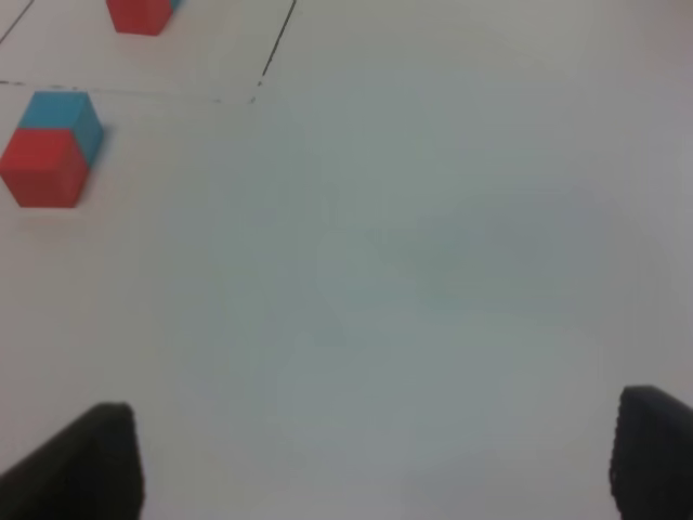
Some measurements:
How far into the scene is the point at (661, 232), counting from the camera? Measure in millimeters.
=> 437mm.
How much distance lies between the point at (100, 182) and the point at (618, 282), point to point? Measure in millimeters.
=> 358mm.
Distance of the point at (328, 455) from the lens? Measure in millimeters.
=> 346mm.
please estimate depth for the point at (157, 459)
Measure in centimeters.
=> 34.6cm.
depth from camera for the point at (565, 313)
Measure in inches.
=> 15.7in.
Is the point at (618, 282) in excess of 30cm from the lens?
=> Yes.
